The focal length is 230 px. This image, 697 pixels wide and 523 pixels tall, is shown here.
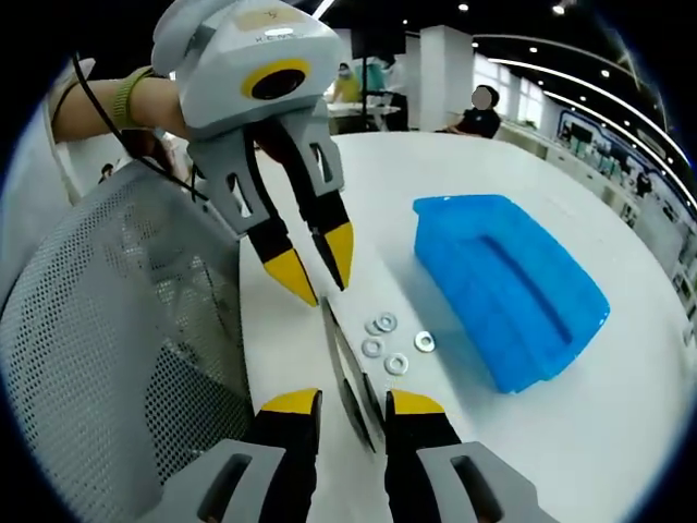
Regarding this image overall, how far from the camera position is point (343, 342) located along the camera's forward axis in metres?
0.153

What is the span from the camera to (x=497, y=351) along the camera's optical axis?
0.387 ft

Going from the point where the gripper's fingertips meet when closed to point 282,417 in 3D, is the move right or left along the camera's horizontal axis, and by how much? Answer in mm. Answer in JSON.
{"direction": "left", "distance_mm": 30}

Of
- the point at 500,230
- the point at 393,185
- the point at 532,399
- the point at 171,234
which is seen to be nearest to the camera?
the point at 532,399

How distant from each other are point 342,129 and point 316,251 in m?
2.715

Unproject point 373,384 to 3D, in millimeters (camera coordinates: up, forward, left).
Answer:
(-65, 132, -13)

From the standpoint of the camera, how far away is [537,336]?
0.140 m

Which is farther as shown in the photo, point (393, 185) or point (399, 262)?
point (393, 185)

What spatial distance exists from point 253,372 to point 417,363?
4.34 inches

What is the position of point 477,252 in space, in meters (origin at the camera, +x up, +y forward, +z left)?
(0.027, 0.208, -0.128)

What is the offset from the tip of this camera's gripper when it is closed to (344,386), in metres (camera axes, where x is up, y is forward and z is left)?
(-0.004, 0.006, 0.008)

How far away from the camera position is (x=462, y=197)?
0.190 metres

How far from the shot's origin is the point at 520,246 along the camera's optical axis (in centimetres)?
18.7

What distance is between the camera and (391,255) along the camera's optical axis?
0.213 m

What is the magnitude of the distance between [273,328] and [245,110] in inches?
5.64

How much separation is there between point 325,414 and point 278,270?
9.1 cm

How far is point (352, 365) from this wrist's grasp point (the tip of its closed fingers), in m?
0.017

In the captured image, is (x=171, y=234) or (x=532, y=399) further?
(x=171, y=234)

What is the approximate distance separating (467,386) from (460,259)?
0.276ft

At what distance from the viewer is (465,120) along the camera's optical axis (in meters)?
1.485

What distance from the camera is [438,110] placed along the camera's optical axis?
8.941 ft

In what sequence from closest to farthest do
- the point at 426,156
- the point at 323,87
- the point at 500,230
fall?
the point at 323,87 < the point at 500,230 < the point at 426,156

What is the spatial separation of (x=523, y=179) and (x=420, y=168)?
0.285 metres

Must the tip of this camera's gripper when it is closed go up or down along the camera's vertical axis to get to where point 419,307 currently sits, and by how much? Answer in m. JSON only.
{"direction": "up", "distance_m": 0.040}

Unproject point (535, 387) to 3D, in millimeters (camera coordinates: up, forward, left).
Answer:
(-79, 114, -134)

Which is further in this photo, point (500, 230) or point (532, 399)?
point (500, 230)

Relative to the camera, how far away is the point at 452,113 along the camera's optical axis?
2667mm
